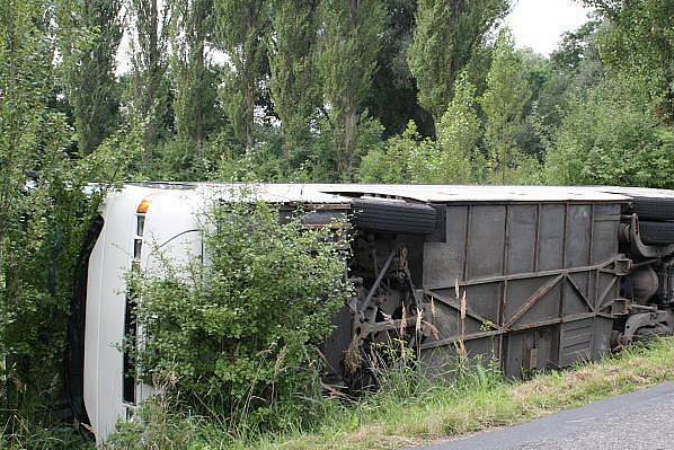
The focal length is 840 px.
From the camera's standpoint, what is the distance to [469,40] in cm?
2685

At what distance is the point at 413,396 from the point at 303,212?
1948mm

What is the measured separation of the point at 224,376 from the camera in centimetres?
673

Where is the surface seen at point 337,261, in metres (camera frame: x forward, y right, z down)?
(7.20, 0.01, 0.31)

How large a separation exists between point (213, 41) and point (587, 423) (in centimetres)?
2639

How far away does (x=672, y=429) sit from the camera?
6.23m

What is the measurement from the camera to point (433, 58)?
26.5m

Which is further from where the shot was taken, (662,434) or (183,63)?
(183,63)

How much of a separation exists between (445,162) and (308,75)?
34.6 feet

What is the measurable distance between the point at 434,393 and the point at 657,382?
2.28m

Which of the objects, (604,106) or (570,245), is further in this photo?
(604,106)

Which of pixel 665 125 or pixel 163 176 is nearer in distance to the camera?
pixel 665 125

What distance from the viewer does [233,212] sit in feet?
23.1

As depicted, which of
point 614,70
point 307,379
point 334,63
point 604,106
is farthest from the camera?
point 334,63

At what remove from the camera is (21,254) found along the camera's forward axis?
752cm

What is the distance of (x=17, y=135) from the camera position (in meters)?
7.20

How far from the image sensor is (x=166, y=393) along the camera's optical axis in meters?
6.82

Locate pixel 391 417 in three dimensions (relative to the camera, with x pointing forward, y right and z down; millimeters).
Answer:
(6836, 448, 1578)

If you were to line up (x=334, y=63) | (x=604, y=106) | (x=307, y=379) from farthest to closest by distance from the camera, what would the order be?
(x=334, y=63), (x=604, y=106), (x=307, y=379)

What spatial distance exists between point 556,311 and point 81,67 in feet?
74.7

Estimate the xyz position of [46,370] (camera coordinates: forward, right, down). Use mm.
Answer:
(8341, -2838, 1424)

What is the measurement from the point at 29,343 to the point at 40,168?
5.84 feet

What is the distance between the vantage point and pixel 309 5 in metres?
29.3
